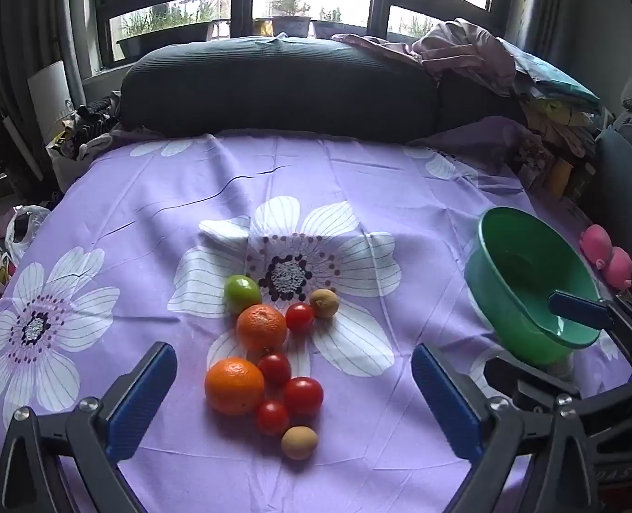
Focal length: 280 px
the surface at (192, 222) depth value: 303 millimeters
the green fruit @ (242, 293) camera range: 245 millimeters
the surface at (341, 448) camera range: 175 millimeters
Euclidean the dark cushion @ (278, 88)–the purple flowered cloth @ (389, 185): 316 millimeters
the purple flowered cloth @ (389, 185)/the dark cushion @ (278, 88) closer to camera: The purple flowered cloth
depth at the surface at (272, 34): 998 millimeters
